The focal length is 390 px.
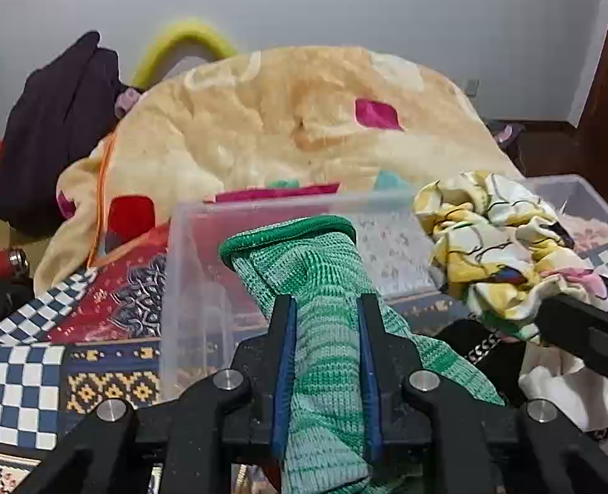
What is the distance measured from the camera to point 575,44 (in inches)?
60.20

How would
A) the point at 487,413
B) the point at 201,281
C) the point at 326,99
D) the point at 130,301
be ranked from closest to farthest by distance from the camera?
the point at 487,413 → the point at 201,281 → the point at 130,301 → the point at 326,99

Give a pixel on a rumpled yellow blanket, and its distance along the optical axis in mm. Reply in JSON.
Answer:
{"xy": [303, 118], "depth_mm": 627}

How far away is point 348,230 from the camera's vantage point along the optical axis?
0.506ft

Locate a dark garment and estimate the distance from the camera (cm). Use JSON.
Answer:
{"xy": [58, 137], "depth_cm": 56.6}

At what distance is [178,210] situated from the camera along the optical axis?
7.05 inches

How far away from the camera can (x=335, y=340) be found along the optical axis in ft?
0.33

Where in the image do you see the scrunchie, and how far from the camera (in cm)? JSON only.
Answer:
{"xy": [498, 237], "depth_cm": 12.3}

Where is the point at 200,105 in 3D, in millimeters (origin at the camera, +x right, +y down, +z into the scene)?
(-185, -243, 627)

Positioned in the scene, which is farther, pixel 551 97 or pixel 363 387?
pixel 551 97

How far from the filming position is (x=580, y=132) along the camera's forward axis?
6.042 feet

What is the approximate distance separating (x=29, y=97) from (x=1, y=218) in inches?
10.11

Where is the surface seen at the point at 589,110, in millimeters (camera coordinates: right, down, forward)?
(1692, -774, 1723)

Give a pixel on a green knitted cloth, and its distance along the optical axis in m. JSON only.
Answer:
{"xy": [322, 307], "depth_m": 0.113}

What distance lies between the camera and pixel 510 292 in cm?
10.9

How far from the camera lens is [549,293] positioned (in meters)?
0.11

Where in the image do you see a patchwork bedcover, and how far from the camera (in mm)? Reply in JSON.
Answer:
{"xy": [14, 369], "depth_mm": 187}

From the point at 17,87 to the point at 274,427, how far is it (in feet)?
5.54

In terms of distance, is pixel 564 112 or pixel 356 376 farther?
pixel 564 112

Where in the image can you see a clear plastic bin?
[196, 256]

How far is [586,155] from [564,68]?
53.7 centimetres

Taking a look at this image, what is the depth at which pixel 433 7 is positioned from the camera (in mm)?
1312

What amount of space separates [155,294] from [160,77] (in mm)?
1259
